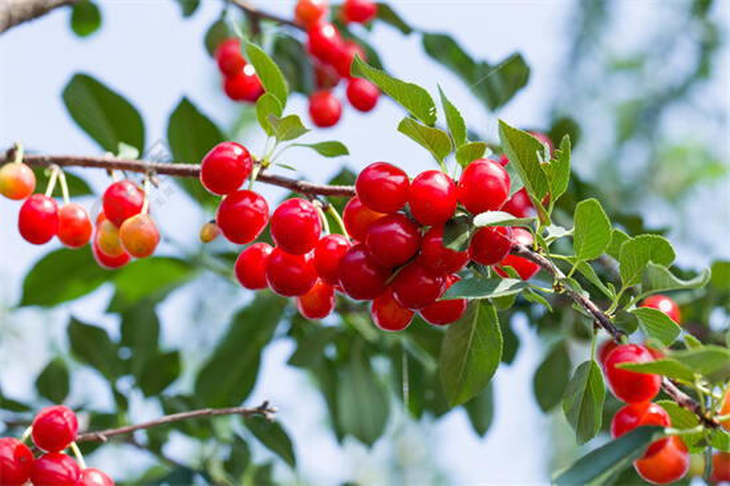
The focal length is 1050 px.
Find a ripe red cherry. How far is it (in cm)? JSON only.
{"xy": [628, 379], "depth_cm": 28.5}
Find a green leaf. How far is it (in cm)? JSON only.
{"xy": [470, 352], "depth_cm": 33.4}
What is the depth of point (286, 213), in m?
0.311
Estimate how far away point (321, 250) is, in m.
0.312
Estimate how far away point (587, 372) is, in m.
0.297
